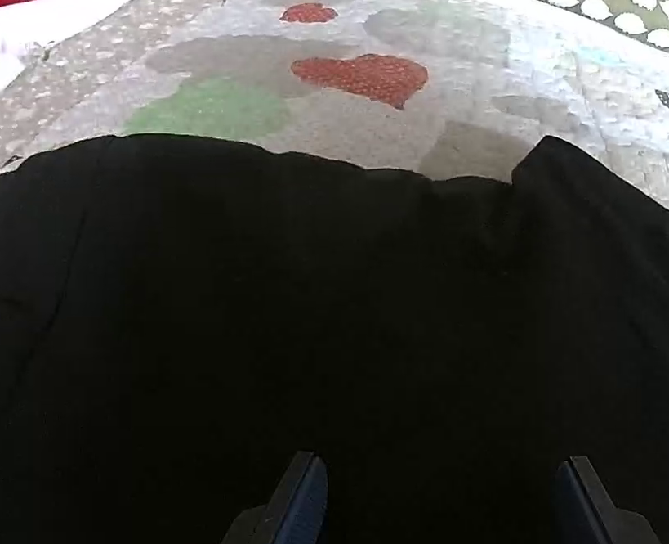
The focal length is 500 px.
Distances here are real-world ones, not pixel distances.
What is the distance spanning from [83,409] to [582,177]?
0.212m

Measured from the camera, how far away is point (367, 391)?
132 millimetres

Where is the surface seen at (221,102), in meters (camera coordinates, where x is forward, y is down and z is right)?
(0.282, -0.100, -0.069)

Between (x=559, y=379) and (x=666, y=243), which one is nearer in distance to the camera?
(x=559, y=379)

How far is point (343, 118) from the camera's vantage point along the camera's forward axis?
27.4 centimetres

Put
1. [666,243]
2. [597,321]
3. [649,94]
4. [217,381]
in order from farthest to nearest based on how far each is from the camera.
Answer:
[649,94] > [666,243] > [597,321] > [217,381]

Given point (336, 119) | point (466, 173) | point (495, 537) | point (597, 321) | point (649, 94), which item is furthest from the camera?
point (649, 94)

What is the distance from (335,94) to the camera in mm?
297

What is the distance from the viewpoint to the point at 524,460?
12.2 centimetres

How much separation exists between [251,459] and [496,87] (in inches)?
12.19

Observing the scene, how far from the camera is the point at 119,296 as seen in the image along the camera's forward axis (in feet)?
0.473

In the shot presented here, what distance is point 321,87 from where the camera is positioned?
30.2 centimetres

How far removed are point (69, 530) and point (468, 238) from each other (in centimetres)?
15.3

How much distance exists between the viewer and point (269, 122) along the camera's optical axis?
0.266m

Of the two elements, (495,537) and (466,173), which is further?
(466,173)

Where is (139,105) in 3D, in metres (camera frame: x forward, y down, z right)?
(0.282, -0.104, -0.123)

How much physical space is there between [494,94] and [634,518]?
12.14 inches

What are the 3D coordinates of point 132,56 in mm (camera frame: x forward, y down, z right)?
(343, -168, -161)

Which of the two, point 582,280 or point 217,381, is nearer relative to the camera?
point 217,381

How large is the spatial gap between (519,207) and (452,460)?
0.107 metres

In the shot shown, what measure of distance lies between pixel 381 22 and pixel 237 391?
1.207 ft

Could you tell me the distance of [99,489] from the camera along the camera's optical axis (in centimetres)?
11.1

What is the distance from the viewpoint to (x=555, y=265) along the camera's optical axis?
0.166 meters
